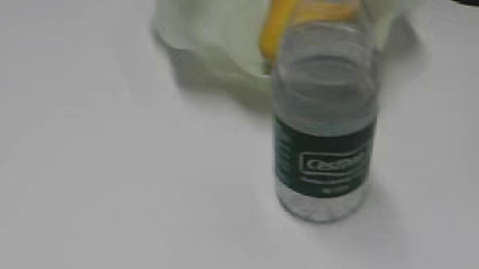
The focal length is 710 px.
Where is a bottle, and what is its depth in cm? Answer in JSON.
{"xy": [324, 79], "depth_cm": 36.4}
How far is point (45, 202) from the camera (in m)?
0.460
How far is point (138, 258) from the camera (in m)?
0.431
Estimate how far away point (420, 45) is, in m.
0.557
